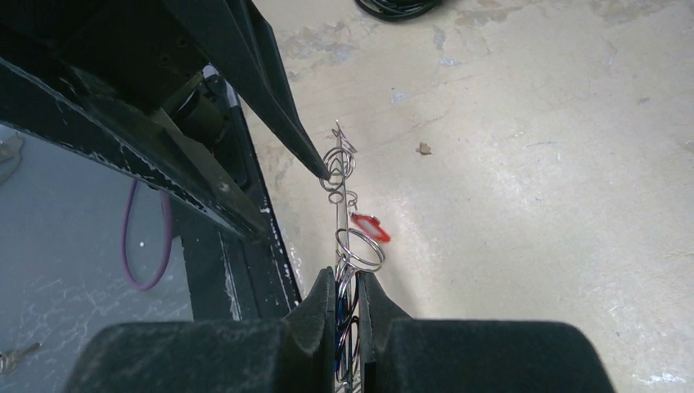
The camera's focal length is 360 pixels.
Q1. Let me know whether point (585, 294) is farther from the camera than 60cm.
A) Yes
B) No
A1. B

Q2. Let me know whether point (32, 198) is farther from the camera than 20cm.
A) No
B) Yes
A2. B

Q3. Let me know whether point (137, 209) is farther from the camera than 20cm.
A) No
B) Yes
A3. B

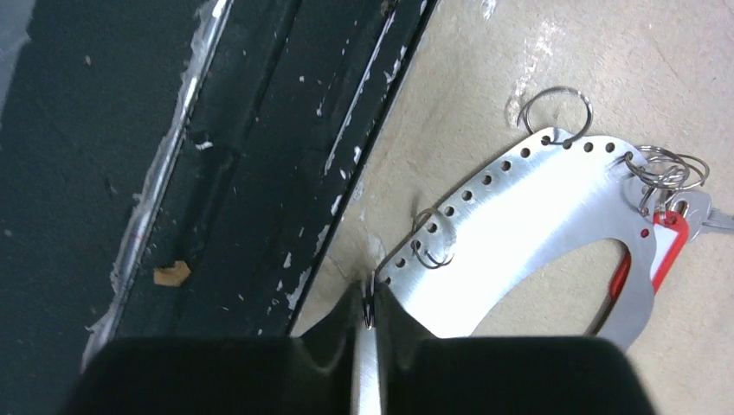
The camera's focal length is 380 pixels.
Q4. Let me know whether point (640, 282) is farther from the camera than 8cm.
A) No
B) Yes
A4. B

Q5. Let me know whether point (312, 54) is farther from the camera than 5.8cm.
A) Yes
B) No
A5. A

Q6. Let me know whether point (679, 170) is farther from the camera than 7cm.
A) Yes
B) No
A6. A

